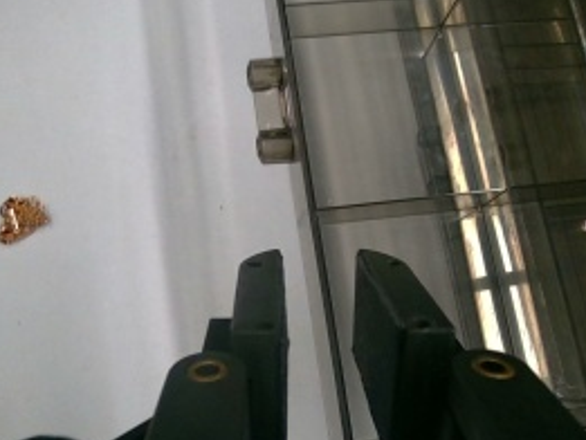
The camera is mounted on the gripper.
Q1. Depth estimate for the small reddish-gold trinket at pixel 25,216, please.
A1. Roughly 21.3 centimeters

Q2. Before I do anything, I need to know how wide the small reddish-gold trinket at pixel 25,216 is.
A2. Roughly 2.0 centimeters

